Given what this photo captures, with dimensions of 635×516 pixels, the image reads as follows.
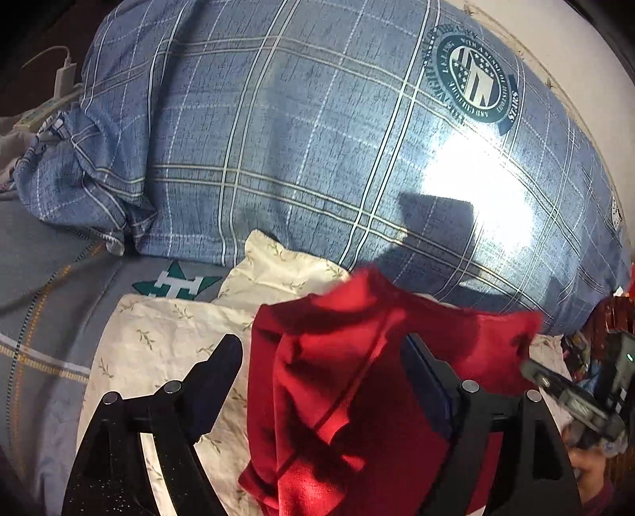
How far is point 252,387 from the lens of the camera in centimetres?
15.9

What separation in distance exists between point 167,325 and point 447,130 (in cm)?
34.9

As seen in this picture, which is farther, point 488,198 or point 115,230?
point 488,198

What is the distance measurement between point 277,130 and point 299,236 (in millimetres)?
113

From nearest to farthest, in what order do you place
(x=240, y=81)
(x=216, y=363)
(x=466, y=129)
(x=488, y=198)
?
1. (x=216, y=363)
2. (x=240, y=81)
3. (x=466, y=129)
4. (x=488, y=198)

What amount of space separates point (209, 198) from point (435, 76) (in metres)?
0.281

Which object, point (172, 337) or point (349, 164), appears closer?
point (172, 337)

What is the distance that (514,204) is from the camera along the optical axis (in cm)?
24.9

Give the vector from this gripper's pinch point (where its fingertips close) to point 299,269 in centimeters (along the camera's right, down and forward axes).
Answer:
(-2.3, -3.6, 13.5)

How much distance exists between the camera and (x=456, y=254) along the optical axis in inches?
10.84

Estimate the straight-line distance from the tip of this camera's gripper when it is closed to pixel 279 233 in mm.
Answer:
144

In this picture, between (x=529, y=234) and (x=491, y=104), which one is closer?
(x=491, y=104)

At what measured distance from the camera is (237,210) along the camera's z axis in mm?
233

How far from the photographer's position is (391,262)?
0.275m

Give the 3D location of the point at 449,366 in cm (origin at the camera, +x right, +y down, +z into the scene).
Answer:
(5.0, 3.7, 8.1)

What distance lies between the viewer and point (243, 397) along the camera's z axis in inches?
6.66

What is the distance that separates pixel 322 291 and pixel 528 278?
347 mm

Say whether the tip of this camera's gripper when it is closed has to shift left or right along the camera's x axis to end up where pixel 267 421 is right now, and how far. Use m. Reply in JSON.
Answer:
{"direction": "left", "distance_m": 0.037}

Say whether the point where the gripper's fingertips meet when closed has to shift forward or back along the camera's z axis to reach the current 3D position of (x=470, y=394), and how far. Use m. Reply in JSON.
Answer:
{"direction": "back", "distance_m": 0.068}

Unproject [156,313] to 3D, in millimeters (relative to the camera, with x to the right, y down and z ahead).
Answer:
(-159, 41, 195)

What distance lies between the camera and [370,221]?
25.1 cm

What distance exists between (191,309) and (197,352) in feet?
0.152

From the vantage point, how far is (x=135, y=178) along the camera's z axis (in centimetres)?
18.8

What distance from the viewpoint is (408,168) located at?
228 millimetres

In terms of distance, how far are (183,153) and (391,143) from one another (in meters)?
0.215

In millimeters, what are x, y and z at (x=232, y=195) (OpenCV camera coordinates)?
(-89, -76, 227)

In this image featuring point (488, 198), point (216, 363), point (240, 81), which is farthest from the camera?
point (488, 198)
